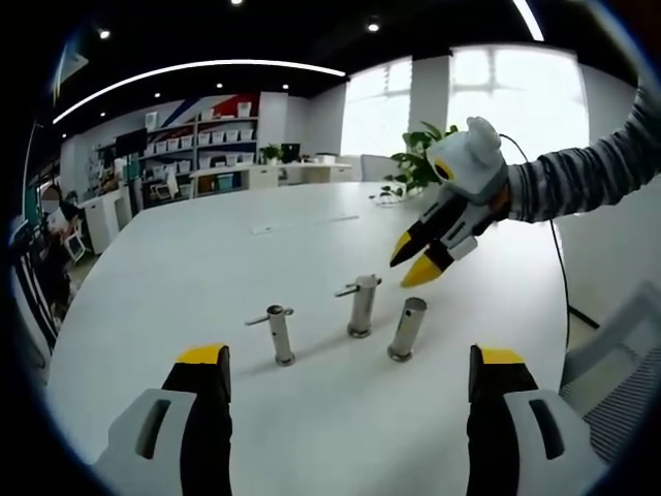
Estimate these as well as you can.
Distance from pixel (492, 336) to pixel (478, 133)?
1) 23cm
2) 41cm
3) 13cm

1) 23cm

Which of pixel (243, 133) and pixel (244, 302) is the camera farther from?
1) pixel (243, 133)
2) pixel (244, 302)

1) pixel (243, 133)

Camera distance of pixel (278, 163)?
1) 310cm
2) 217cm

1) 310cm

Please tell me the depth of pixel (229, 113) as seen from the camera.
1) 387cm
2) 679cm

1) 387cm

